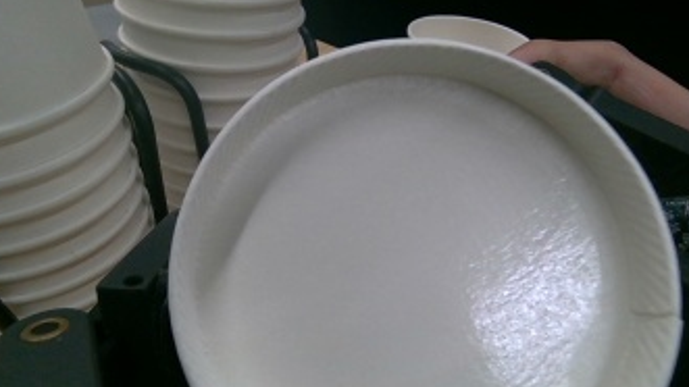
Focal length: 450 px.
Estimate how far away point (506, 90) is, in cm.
8.1
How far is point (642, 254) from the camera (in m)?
0.074
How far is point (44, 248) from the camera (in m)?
0.157
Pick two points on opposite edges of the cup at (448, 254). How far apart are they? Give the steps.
Real size ≈ 8.0 cm
Opposite edges: (171, 254), (675, 254)
Apparent size = 675 - 171 = 504 px
